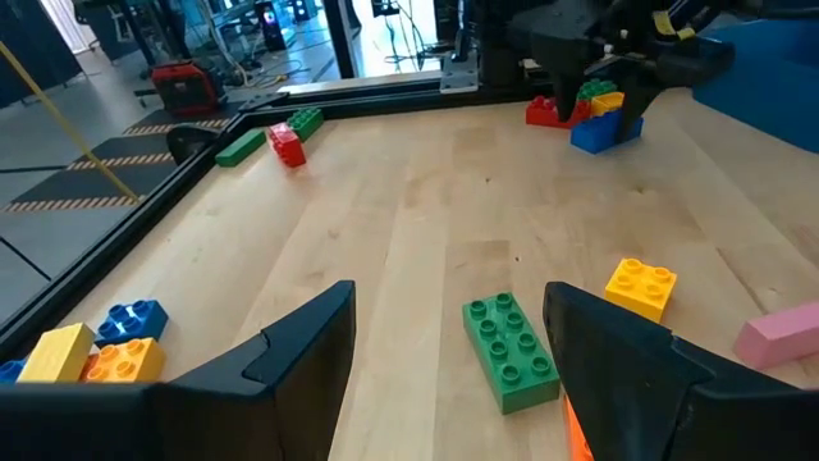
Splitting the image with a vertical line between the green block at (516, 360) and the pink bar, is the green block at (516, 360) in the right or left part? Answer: left
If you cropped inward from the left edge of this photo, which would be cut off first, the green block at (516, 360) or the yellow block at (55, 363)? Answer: the yellow block
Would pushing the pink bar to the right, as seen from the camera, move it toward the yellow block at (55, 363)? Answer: no
